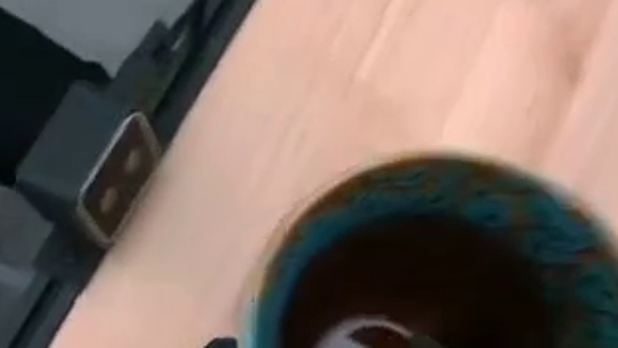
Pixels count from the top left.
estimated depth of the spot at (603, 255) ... 15.8 cm
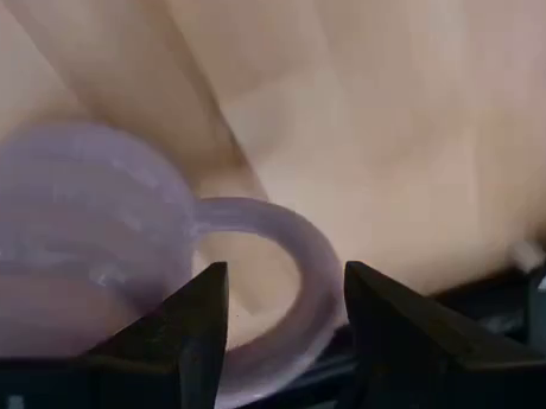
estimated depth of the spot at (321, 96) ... 13.9 cm
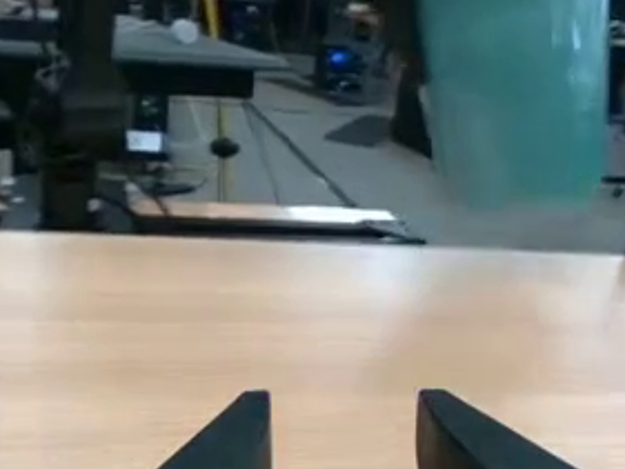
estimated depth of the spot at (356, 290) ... 33.5 cm
